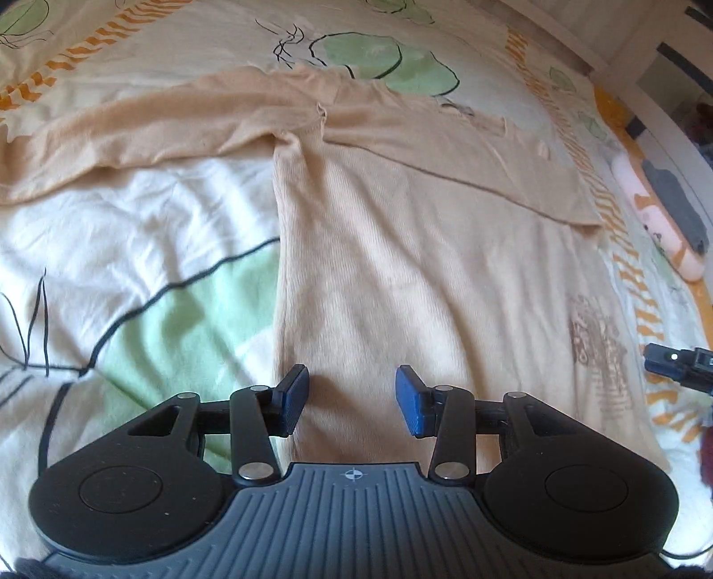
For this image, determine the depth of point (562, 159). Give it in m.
0.444 m
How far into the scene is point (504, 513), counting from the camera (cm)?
4.6 cm
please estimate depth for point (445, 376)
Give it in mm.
171 mm
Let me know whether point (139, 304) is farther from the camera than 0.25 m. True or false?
false
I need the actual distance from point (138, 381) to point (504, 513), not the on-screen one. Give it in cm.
15.0 cm
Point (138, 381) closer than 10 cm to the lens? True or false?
false
